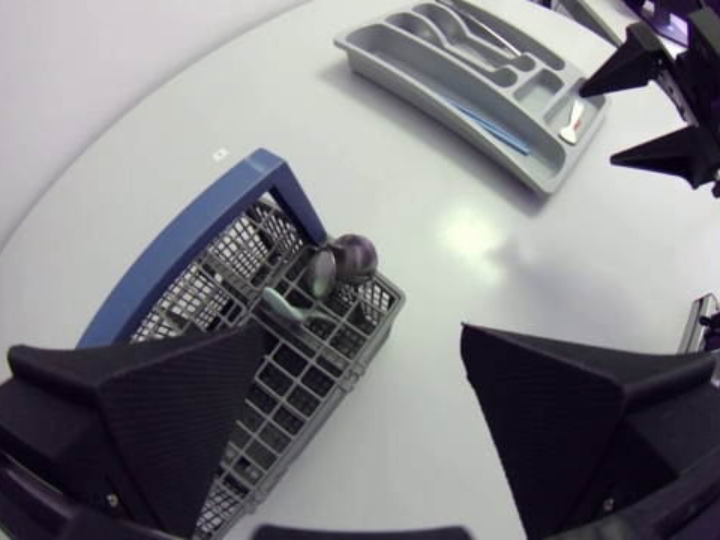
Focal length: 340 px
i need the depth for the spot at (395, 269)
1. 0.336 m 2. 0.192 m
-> 1
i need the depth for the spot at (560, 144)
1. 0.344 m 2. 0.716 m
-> 1
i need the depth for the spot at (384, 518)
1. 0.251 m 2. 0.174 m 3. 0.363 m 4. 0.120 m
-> 1
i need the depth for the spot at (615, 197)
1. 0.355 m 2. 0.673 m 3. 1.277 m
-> 1
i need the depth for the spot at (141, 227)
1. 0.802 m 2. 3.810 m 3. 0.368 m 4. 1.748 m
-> 3
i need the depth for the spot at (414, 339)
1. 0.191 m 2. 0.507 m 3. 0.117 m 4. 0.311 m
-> 4
